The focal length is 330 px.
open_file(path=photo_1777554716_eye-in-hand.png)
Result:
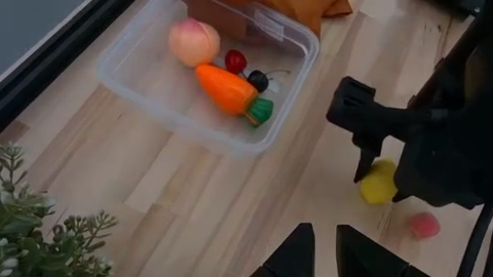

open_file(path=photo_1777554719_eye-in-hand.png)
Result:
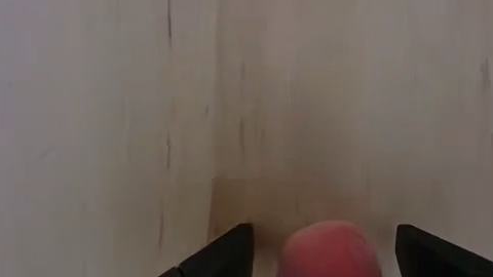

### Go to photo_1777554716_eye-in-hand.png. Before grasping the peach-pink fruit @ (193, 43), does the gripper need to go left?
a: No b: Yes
b

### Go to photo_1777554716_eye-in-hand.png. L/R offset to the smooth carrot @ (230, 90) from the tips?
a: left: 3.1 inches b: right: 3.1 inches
a

